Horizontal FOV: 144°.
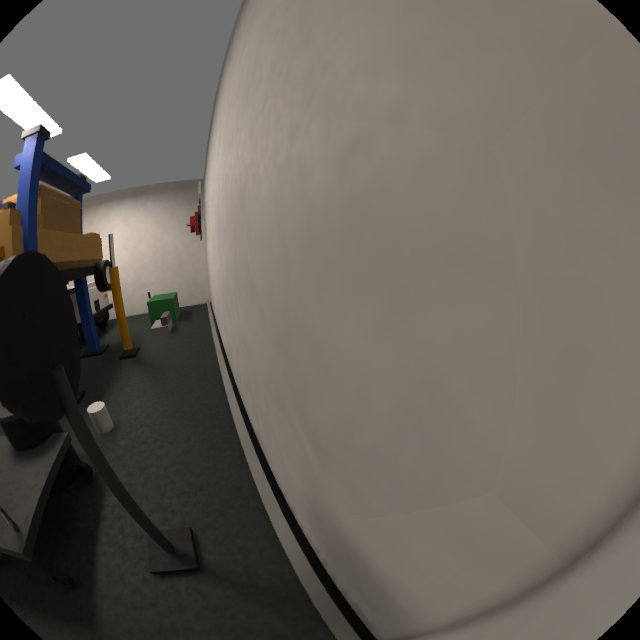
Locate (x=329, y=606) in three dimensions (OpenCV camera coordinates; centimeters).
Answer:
(4.2, 125.8, 60.4)

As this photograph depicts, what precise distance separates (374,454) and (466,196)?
0.363 m

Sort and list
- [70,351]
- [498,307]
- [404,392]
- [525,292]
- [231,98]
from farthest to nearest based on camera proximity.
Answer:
[231,98], [70,351], [404,392], [498,307], [525,292]

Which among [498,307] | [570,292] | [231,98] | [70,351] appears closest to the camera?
[570,292]

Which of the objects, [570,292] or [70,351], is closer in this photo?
[570,292]

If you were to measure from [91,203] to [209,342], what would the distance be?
6.688 metres

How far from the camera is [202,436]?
1.942 m

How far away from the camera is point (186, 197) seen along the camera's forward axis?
21.749 feet

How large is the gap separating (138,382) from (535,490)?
3.812m

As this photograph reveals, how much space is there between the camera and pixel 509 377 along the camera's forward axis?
157mm

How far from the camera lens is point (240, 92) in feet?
2.908

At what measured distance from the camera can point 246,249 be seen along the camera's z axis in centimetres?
99.2

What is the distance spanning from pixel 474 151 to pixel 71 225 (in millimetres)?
5157

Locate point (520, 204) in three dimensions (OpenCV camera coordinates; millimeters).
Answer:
(140, -81, 127)

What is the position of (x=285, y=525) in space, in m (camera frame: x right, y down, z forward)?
(-0.190, 1.130, 1.076)

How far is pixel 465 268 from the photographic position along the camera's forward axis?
0.184m

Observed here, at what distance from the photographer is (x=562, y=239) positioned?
105 mm

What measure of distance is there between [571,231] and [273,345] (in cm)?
78.2

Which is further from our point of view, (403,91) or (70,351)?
(70,351)

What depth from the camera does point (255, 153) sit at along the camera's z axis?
708 mm

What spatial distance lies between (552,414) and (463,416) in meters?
0.090

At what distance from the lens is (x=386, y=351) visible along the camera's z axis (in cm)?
29.9
